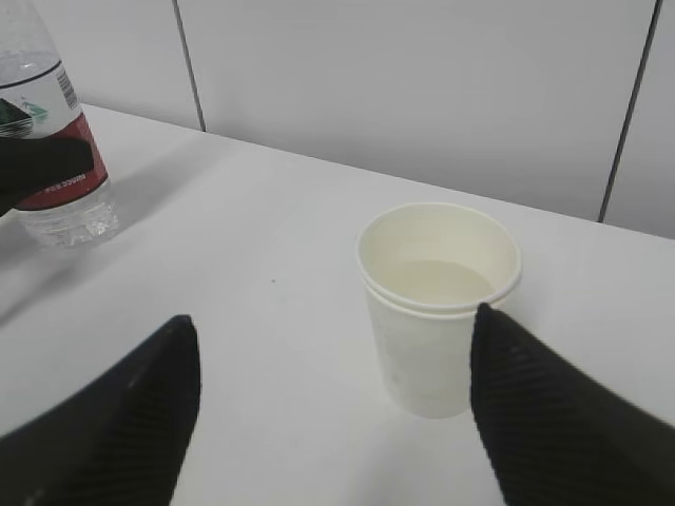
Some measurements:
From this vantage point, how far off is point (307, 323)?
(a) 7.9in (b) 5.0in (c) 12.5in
c
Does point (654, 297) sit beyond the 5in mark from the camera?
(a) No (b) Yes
b
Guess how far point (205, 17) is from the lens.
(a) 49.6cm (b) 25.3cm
a
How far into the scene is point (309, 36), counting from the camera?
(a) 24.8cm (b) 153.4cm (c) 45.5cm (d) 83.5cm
c
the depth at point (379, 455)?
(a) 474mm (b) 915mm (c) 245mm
c
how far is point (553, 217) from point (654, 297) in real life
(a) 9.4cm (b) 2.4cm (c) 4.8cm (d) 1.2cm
a
